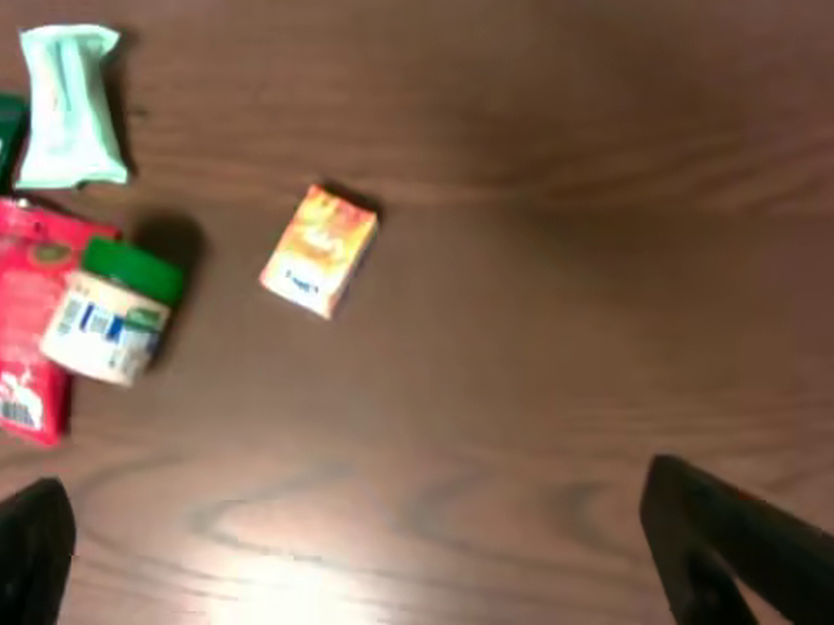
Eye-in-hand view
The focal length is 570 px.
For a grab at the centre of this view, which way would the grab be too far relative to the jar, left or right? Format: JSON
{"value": "right"}
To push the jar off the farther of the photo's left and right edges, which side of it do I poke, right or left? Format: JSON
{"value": "left"}
